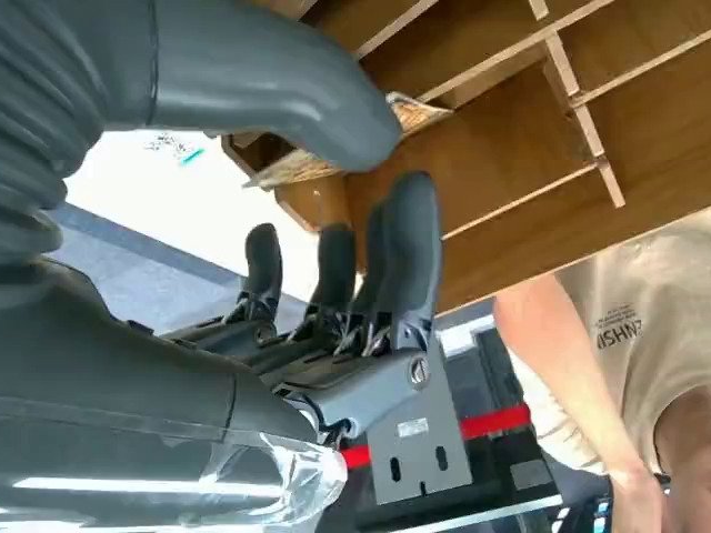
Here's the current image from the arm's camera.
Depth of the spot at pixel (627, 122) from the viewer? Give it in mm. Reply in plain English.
The camera is 179 mm from the spot at pixel (627, 122).
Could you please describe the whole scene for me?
A dark grey robotic hand with jointed fingers fills the left side of the view, close to a brown wooden structure divided into compartments. On the right, part of a person in a beige shirt with dark lettering is visible. A white surface, a grey floor and some dark equipment with a red strip can also be seen.
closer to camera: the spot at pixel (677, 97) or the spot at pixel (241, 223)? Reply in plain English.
Going with the spot at pixel (677, 97).
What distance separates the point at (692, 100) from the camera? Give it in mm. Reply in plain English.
Roughly 168 mm from the viewpoint.
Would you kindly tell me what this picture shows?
It shows a dark robotic hand near a brown wooden structure with dividers, with a person in a beige top partly visible to the right.
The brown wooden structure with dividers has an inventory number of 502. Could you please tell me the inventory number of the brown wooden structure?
The inventory number of the brown wooden structure is 502.
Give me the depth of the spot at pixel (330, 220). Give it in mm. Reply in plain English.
Estimated at 195 mm.
